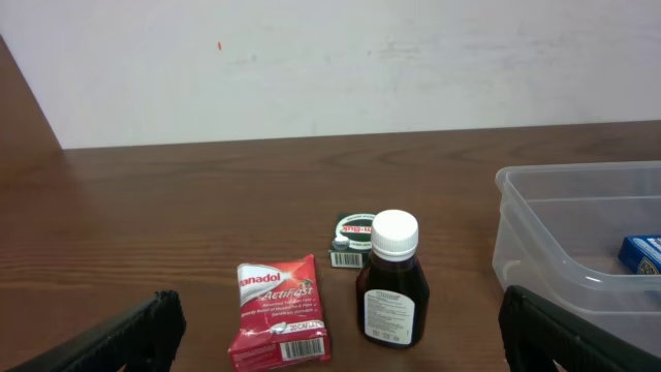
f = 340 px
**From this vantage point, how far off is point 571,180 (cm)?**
approx. 28.7 cm

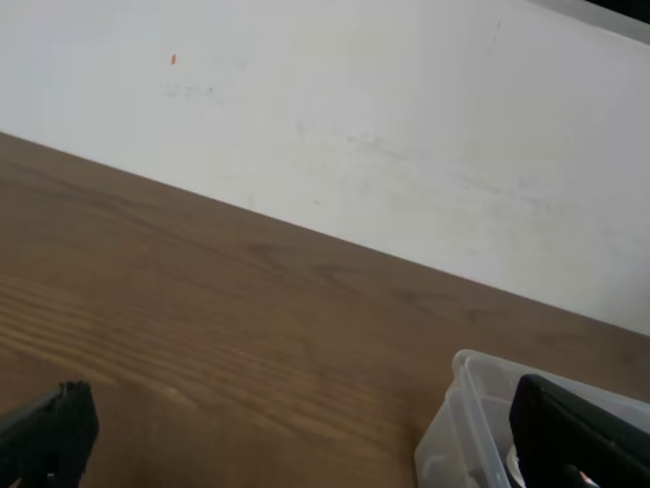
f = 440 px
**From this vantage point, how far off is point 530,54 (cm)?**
approx. 53.3 cm

